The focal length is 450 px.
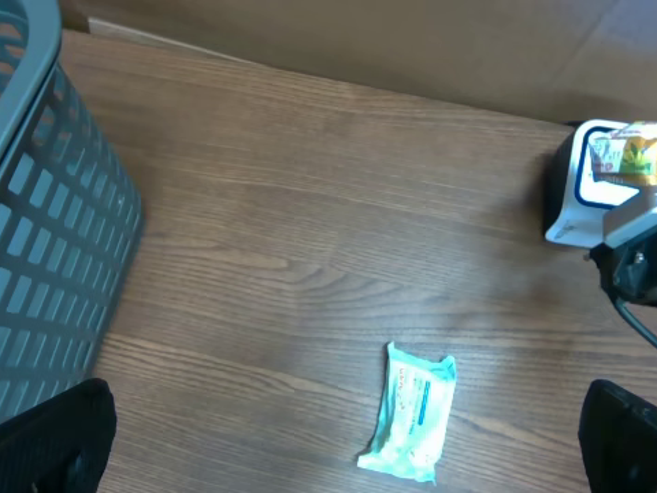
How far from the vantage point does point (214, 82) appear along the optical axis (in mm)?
593

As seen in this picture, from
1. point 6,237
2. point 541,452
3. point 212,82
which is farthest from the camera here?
point 212,82

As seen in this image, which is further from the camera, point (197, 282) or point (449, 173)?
point (449, 173)

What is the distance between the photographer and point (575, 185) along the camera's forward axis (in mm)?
465

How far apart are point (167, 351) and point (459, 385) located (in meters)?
0.318

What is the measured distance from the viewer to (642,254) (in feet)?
0.884

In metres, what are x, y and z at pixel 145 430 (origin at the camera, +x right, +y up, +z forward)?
(-0.190, -0.192, 0.465)

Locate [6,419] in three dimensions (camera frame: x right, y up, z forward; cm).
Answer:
(-23.9, -12.8, 33.2)

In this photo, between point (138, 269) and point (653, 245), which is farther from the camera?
point (138, 269)

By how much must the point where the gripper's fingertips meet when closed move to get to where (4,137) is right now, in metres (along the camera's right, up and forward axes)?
(-0.180, 0.094, 0.153)

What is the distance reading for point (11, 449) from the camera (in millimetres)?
69

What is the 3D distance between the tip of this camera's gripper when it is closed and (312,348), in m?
0.399

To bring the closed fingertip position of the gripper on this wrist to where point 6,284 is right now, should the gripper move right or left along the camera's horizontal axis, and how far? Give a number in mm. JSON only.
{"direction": "left", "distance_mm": 216}

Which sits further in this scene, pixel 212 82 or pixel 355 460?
pixel 212 82

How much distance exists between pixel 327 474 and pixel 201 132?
0.428 meters

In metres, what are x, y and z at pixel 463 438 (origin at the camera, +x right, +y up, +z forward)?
(0.140, -0.200, 0.455)

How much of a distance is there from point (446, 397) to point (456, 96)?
1.232ft

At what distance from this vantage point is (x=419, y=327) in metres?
0.491

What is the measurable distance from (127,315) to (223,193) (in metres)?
0.177

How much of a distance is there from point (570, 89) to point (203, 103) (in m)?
0.455

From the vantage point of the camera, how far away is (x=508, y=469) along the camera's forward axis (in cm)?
44.5

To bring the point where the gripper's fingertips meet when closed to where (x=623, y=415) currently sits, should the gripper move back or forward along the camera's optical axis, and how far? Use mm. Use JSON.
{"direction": "back", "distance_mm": 20}

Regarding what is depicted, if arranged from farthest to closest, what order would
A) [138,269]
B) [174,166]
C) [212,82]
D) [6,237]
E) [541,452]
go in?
[212,82] > [174,166] > [138,269] > [541,452] > [6,237]

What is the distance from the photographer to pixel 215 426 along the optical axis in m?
0.464

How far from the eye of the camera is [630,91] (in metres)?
0.494

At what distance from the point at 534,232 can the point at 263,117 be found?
1.198 feet

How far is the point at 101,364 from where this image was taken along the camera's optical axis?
48.6cm
